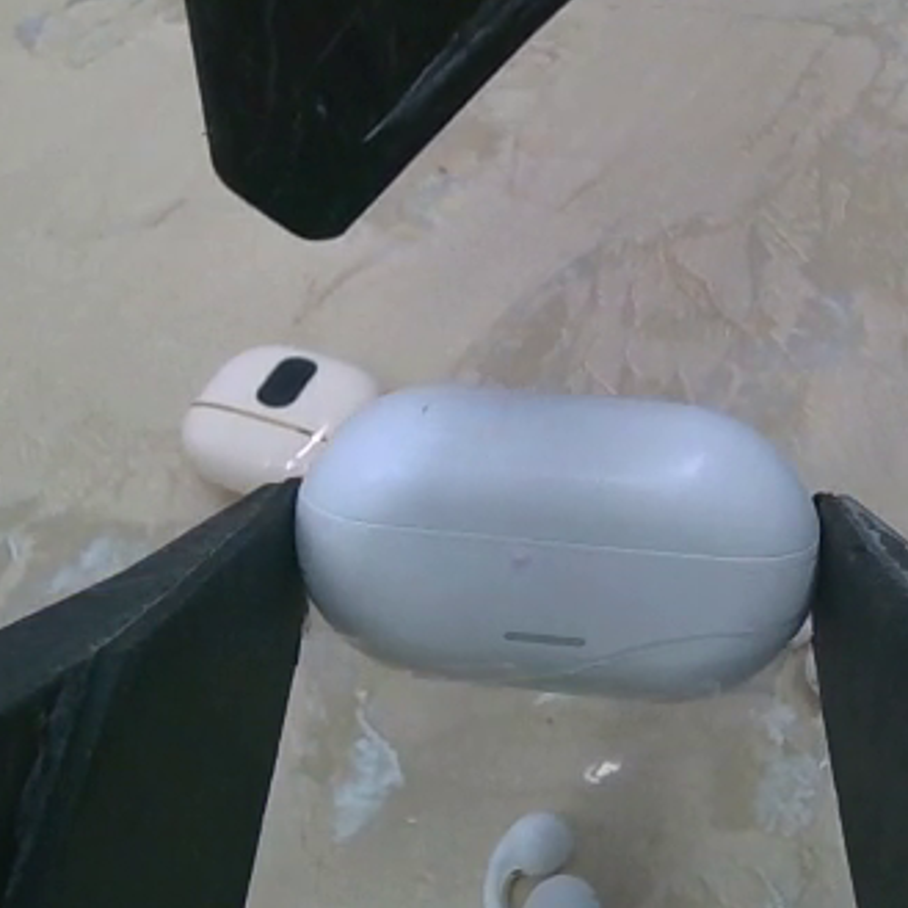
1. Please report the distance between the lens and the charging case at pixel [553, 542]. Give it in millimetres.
Roughly 127 mm.
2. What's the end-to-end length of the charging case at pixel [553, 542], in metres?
Roughly 0.064 m.
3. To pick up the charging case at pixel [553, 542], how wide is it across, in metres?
Roughly 0.036 m.
